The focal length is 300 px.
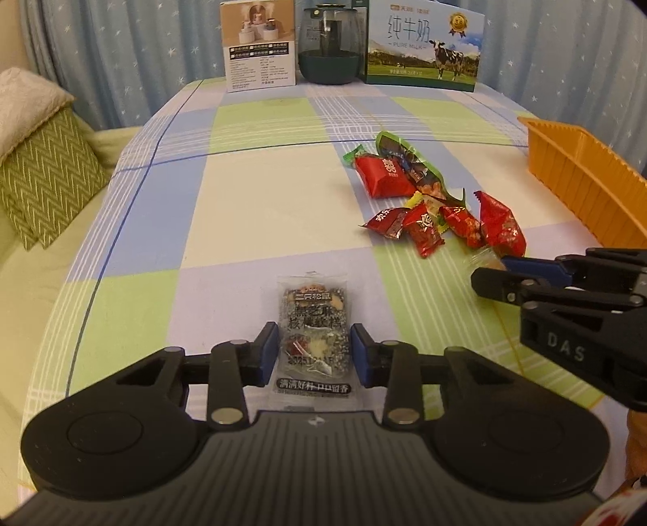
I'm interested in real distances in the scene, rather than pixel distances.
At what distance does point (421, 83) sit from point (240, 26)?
38.6cm

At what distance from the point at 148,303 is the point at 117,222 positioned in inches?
4.62

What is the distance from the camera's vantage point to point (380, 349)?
10.6 cm

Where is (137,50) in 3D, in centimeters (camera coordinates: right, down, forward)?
(-64.9, -74.7, 76.1)

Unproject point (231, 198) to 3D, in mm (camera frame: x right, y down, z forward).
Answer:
(-78, -53, 269)

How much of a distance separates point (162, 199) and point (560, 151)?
1.426 ft

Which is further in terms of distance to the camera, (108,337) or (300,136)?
(300,136)

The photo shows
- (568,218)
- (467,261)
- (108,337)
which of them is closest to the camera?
(108,337)

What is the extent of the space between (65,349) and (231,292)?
142mm

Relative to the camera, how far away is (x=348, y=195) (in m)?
0.27

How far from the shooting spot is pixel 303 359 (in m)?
0.14

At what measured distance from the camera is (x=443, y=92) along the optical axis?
21.19 inches

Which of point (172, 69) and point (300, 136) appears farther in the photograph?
point (172, 69)

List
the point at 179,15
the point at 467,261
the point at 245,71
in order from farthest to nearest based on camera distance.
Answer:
the point at 179,15
the point at 245,71
the point at 467,261

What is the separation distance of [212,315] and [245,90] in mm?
482

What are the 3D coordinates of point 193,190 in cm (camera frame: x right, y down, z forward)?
(-12.3, -6.6, 28.1)

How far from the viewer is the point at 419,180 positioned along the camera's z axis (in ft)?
0.87

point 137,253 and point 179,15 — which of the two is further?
point 179,15

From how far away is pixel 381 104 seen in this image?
44.1 cm

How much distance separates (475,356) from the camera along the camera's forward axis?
0.08 m

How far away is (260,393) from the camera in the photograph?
0.15m

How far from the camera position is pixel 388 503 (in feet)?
0.12

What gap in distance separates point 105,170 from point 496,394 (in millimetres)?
1253
